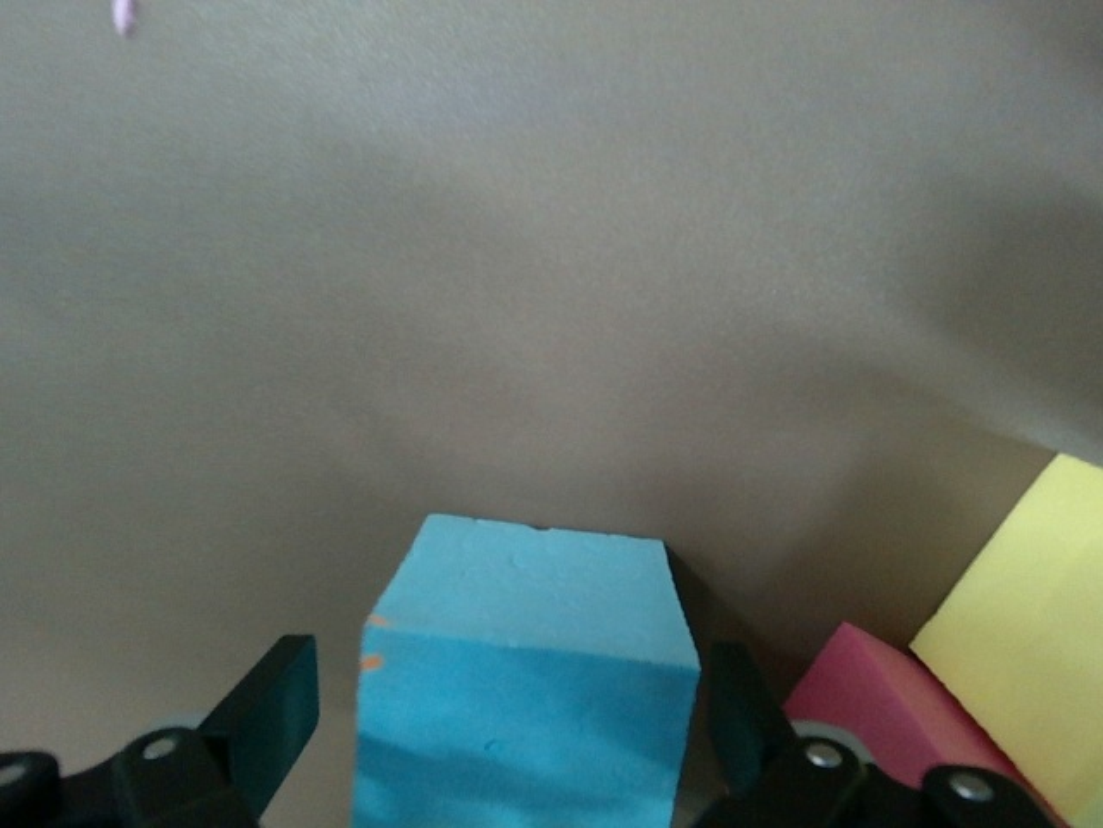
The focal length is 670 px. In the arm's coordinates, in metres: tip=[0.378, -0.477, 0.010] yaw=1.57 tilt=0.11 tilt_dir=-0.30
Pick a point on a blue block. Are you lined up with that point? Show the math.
Blue block: pixel (517, 690)
Going straight down, the gripper lands at: (514, 674)
Error right in the picture ≈ 0.005 m
Error up in the picture ≈ 0.022 m, ignoring height (the point only appears below the landing spot because of the viewpoint)
Picture right, in the arm's axes = (cos(yaw), sin(yaw)) = (cos(1.57), sin(1.57)) = (0.001, 1.000)
Picture up, in the arm's axes = (-sin(yaw), cos(yaw)) = (-1.000, 0.001)
Move = error right × picture right + error up × picture up = 0.005 × (0.001, 1.000) + 0.022 × (-1.000, 0.001) = (-0.022, 0.005) m
New position = tip + move = (0.378, -0.477) + (-0.022, 0.005) = (0.356, -0.472) m
Distance to move = √((-0.022)² + 0.005²) = 0.023 m
Lined up (within 0.02 m)? 0.023 ≥ 0.02, so no
